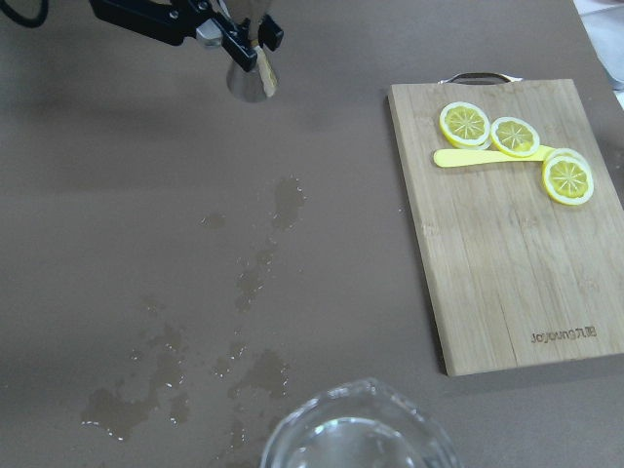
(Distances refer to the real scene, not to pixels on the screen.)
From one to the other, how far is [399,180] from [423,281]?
0.116 m

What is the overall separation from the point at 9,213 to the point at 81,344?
154 mm

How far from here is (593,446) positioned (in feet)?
1.380

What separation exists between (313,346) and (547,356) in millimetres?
223

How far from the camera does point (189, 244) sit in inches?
17.69

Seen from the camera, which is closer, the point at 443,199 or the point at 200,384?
the point at 200,384

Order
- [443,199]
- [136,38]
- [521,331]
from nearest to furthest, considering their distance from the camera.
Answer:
[521,331] < [443,199] < [136,38]

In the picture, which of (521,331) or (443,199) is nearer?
(521,331)

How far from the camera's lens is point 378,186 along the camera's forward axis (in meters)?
0.497

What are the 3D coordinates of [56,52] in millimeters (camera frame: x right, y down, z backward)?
(-295, -207, -515)

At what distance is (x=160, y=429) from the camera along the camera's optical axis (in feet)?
1.268

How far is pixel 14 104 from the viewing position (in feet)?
1.590

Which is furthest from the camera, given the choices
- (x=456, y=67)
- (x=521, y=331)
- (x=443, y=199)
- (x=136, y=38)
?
(x=456, y=67)

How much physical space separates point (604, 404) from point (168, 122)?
532mm

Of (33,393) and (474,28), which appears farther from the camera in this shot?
(474,28)

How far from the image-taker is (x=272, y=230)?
0.464m

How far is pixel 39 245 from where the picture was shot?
1.419 feet

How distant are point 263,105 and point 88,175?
20.3 cm

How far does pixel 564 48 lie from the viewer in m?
0.604

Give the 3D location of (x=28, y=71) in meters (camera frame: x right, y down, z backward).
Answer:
(-0.318, -0.180, -0.502)

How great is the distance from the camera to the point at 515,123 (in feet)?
1.702

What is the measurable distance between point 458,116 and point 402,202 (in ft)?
0.397

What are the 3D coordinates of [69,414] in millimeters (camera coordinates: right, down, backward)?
(-207, 155, -383)
